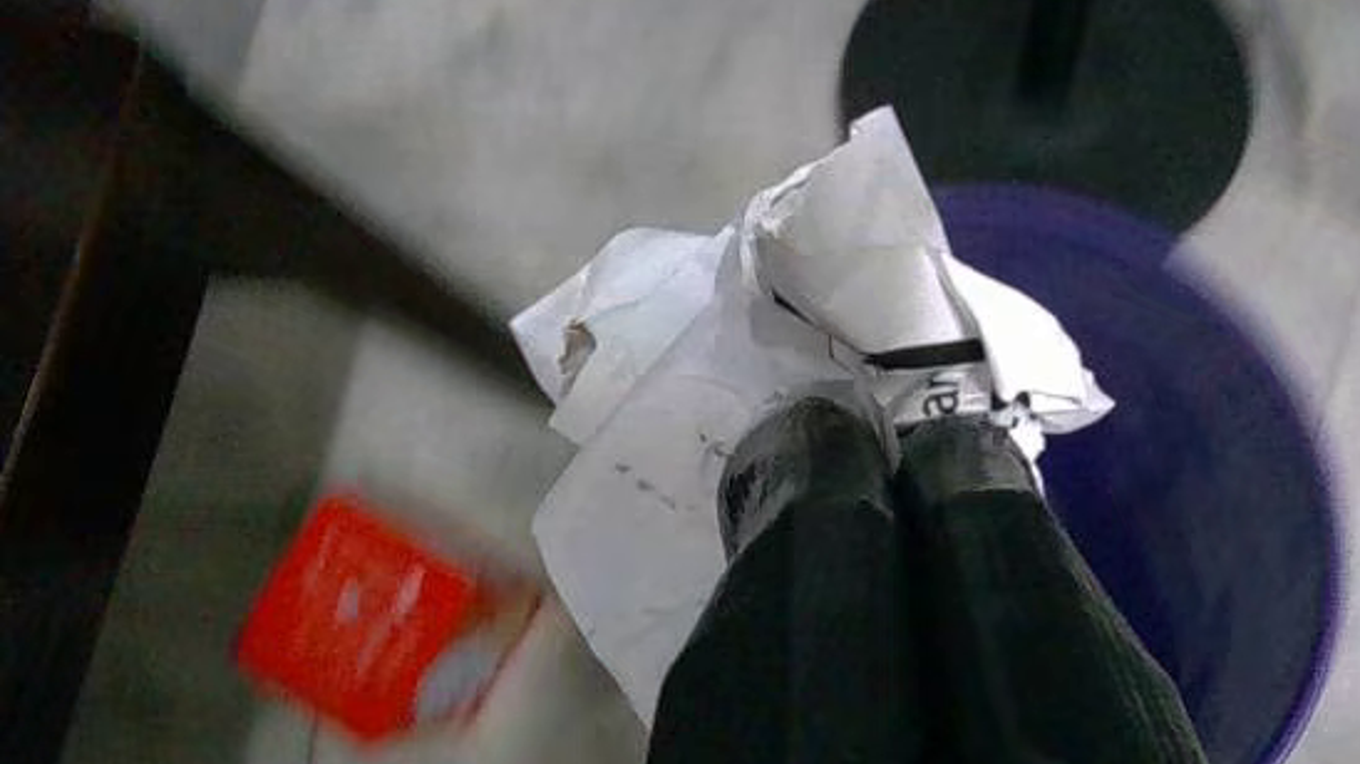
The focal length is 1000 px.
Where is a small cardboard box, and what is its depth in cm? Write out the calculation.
Position in the image: (388, 636)
Edge pixels: (271, 573), (490, 683)
Span in pixels = √((490 - 271)² + (683 - 573)²) = 245 px
True span ≈ 15.2 cm
Depth = focal length × true span / span in pixels = 1000 × 15.2 / 245 = 62.0 cm
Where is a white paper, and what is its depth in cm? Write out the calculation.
Position in the image: (671, 341)
Edge pixels: (539, 543), (956, 260)
Span in pixels = √((956 - 539)² + (543 - 260)²) = 504 px
True span ≈ 5.3 cm
Depth = focal length × true span / span in pixels = 1000 × 5.3 / 504 = 10.5 cm
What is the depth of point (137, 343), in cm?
33.0
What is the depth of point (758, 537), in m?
0.069
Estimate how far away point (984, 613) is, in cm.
6.3
